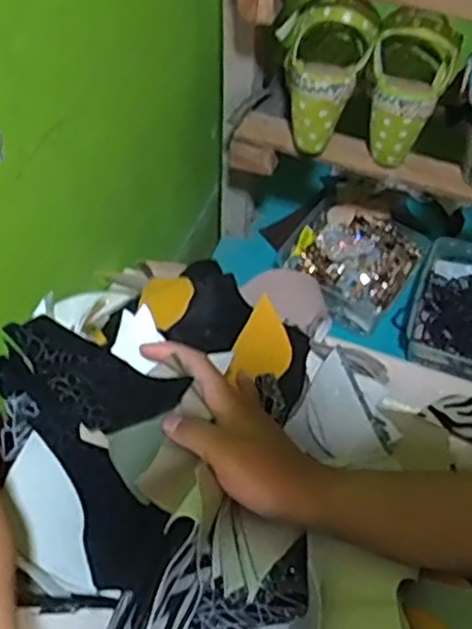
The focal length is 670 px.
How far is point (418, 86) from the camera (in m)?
0.628
